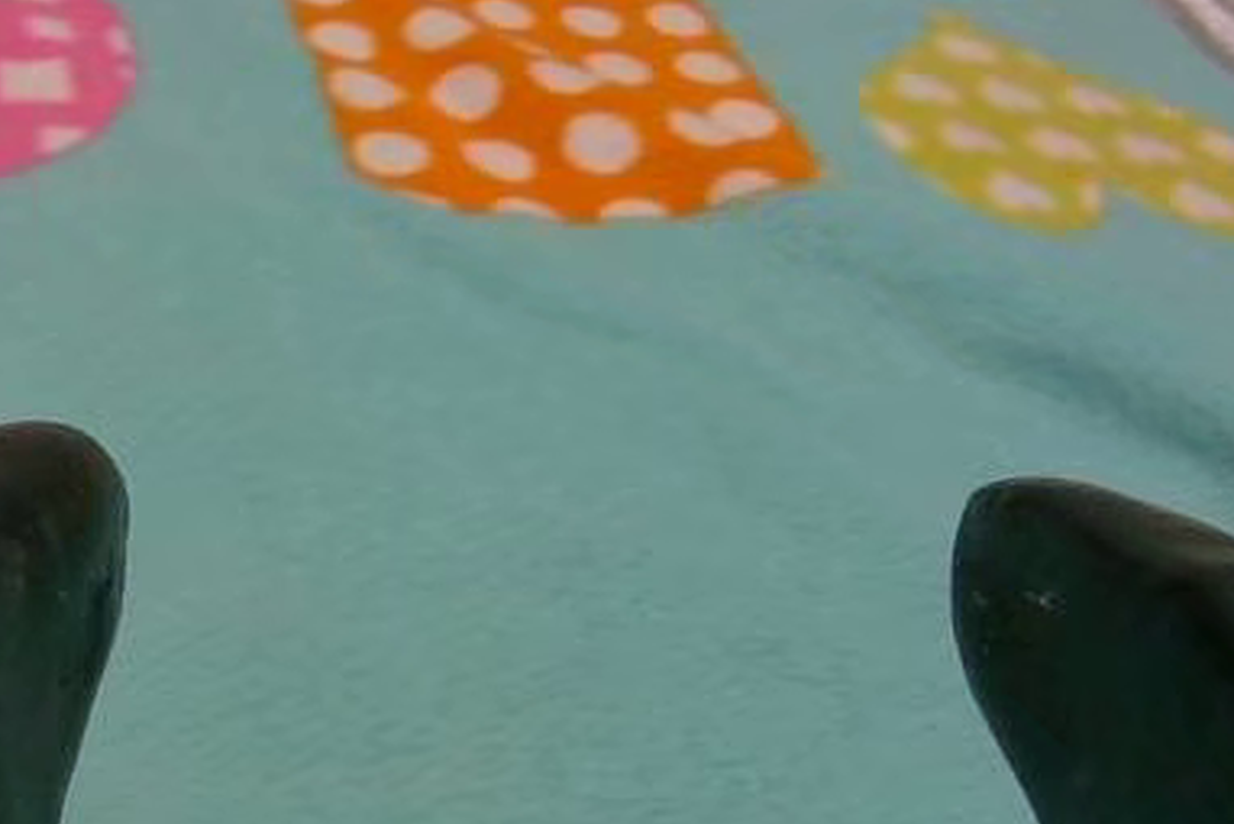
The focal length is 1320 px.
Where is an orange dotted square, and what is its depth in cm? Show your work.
Pixel: (486, 88)
Opposite edges: (319, 70), (785, 118)
Apparent size = √((785 − 319)² + (118 − 70)²) = 468 px
Actual size ≈ 13.2 cm
Distance = focal length × actual size / apparent size = 1320 × 13.2 / 468 = 37.2 cm
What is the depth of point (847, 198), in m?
0.350
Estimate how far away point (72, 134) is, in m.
0.307
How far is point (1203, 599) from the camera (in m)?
0.074
